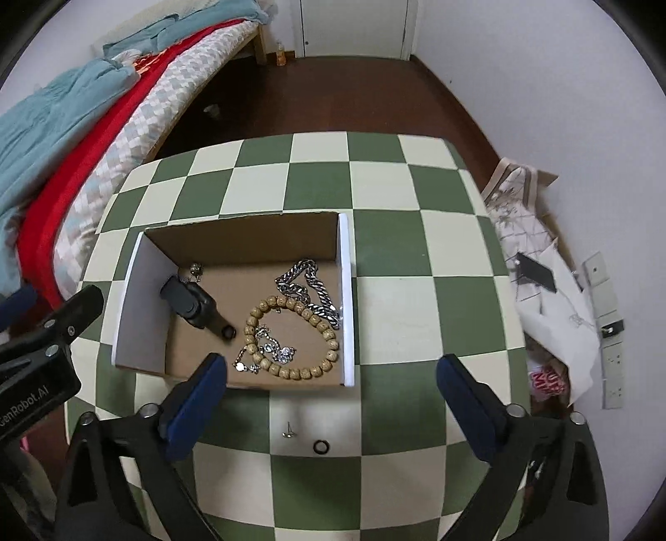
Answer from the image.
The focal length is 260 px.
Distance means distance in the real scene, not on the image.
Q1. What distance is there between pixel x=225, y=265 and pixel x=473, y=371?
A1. Approx. 255 millimetres.

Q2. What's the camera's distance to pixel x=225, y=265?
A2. Approx. 237 millimetres.

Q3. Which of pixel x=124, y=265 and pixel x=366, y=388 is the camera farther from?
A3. Pixel x=124, y=265.

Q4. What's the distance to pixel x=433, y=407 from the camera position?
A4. Approx. 187 millimetres.

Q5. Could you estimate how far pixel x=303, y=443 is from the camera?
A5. Approx. 178 millimetres.

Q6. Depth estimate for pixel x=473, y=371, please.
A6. Approx. 197 millimetres.

